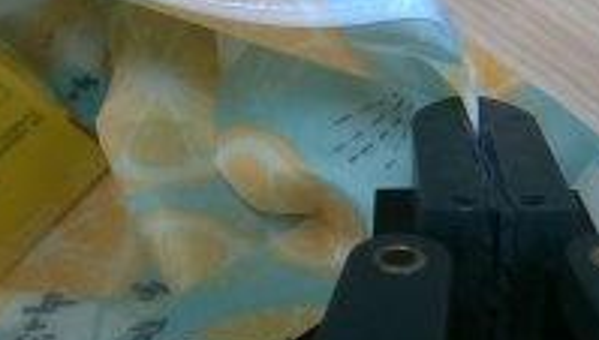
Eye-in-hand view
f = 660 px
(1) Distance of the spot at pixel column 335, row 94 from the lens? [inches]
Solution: Roughly 5.0 inches.
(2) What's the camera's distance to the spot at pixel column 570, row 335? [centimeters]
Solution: It's 7.0 centimeters away.
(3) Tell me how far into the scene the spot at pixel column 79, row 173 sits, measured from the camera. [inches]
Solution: About 6.1 inches from the camera.
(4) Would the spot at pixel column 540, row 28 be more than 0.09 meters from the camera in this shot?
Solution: Yes.
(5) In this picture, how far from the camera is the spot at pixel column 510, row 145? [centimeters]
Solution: The camera is 9.2 centimeters from the spot at pixel column 510, row 145.
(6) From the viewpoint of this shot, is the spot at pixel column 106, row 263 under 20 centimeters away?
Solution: Yes.
